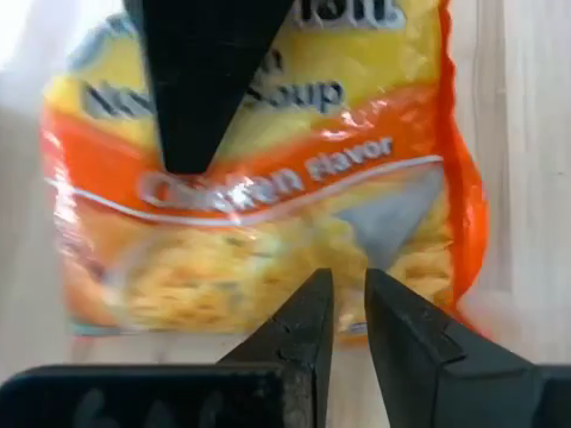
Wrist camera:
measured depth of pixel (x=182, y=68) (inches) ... 3.7
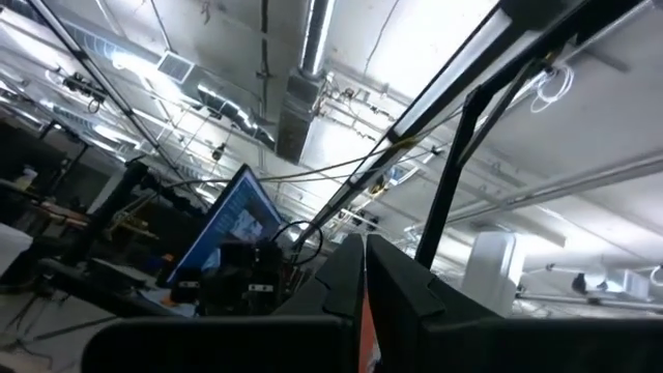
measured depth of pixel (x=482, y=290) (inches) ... 141.4
